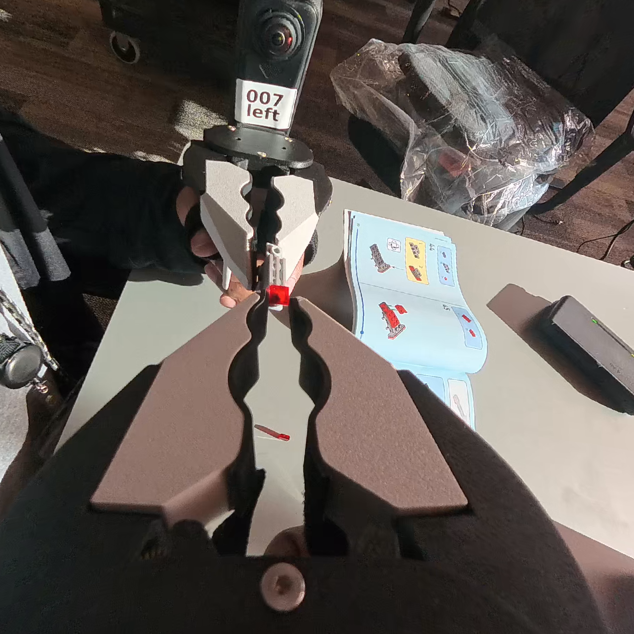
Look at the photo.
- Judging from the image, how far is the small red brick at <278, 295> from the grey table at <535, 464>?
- 32.8 cm.
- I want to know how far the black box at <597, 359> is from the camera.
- 40.8 cm.
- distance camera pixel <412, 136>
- 79.7 cm.
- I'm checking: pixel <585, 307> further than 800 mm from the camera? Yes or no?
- No.
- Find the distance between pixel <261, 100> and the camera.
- 24.9 cm.
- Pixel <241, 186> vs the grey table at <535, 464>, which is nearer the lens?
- Pixel <241, 186>.
